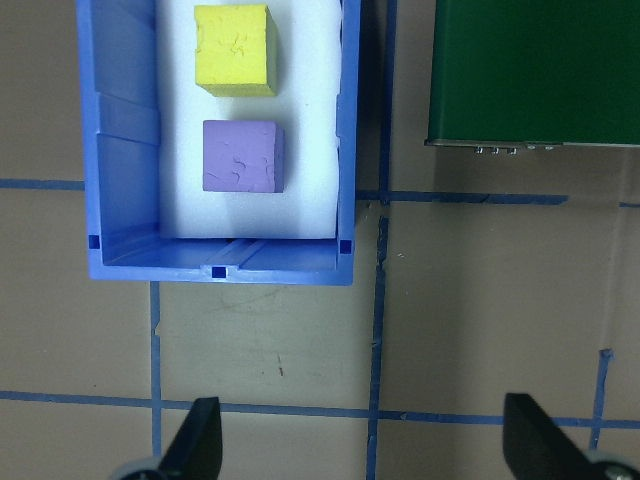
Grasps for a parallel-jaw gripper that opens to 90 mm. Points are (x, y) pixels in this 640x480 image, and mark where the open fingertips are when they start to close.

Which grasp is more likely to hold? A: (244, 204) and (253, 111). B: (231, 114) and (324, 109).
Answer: A

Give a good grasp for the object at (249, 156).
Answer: [[199, 157], [291, 159]]

